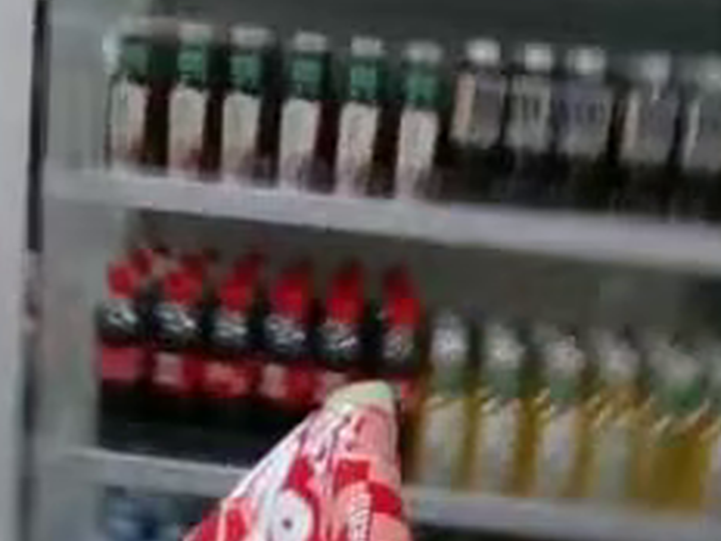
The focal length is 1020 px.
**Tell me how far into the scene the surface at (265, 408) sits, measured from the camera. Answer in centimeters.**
130.9 centimeters.

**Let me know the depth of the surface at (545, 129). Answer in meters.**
1.303 meters.

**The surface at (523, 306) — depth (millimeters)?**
1600 millimeters.

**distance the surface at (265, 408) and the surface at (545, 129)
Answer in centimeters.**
49.6 centimeters.

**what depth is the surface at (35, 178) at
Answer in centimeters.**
119.2 centimeters.

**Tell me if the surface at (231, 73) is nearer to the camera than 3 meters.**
Yes.

